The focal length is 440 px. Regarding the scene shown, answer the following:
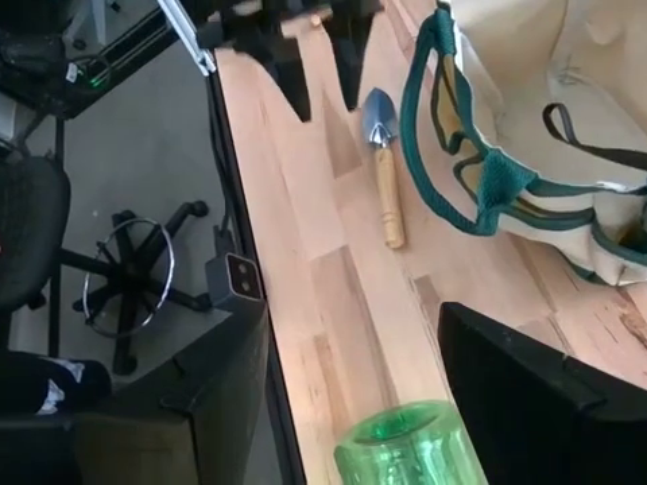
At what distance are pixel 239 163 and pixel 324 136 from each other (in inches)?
4.33

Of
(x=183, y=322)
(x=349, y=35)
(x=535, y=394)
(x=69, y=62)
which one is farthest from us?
(x=183, y=322)

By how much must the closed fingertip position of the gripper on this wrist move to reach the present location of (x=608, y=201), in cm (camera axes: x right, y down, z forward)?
(11.6, -3.7, 8.2)

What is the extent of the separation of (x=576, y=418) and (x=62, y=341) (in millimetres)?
2193

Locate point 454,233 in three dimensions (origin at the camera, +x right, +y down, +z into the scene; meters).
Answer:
(0.109, -0.007, 0.365)

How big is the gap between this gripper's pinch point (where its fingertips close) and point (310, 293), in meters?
0.301

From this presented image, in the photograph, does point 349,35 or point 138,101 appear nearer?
point 349,35

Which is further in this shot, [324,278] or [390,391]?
[324,278]

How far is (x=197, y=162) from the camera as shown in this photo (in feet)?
5.973

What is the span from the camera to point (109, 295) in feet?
5.496

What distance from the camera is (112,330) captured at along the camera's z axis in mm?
1684

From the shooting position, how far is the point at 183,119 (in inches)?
77.27

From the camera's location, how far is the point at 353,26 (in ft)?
1.055

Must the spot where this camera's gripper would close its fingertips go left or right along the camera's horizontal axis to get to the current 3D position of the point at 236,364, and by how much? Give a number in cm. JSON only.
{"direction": "left", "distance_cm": 2.4}

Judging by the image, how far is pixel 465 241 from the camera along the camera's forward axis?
358mm

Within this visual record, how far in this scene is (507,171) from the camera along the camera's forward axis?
0.670ft

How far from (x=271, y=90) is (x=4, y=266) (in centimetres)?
110.1

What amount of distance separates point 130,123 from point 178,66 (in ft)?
1.226

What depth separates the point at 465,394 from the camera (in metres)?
0.091

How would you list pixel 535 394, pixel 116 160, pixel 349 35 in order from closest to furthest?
pixel 535 394, pixel 349 35, pixel 116 160

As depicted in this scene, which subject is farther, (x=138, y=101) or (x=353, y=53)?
(x=138, y=101)

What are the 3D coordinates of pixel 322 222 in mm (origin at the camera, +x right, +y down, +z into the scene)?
(-1, -19, 427)

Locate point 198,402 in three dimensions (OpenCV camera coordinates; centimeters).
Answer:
(-1.7, 2.2, 5.9)

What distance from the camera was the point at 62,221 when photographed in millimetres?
1226

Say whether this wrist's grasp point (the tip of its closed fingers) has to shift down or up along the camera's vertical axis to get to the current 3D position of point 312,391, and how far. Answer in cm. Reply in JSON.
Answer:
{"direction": "down", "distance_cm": 11.0}

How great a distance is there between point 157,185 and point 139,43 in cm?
131.1

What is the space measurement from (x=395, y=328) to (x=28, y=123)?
3.352 meters
